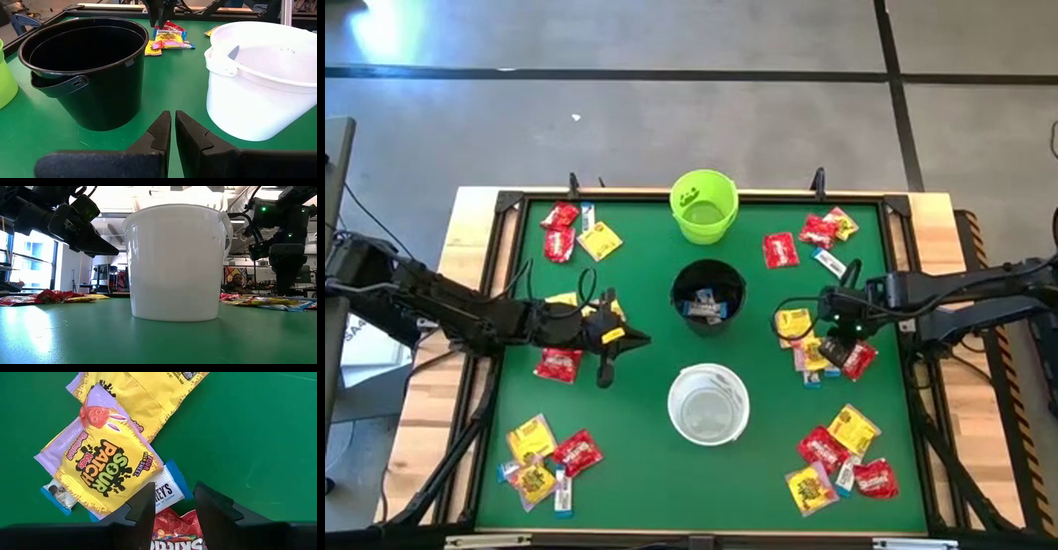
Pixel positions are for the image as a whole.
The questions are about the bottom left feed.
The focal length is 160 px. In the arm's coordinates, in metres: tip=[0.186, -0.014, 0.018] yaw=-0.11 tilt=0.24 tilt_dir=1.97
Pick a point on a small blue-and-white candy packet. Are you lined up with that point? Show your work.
Small blue-and-white candy packet: at (166, 488)
Where the gripper would land: (177, 483)
Error right in the image ≈ -0.009 m
Error up in the image ≈ -0.004 m
Image right, in the arm's axes = (cos(yaw), sin(yaw)) = (cos(-0.11), sin(-0.11)) = (0.994, -0.110)
Image up, in the arm's axes = (-sin(yaw), cos(yaw)) = (0.110, 0.994)
Move = error right * image right + error up * image up = -0.009 * (0.994, -0.110) + (-0.004) * (0.110, 0.994) = (-0.009, -0.003) m
New position = tip + move = (0.186, -0.014) + (-0.009, -0.003) = (0.177, -0.017) m
Distance to move = sqrt((-0.009)^2 + (-0.003)^2) = 0.009 m
Lined up (within 0.02 m)? 0.009 < 0.02, so yes
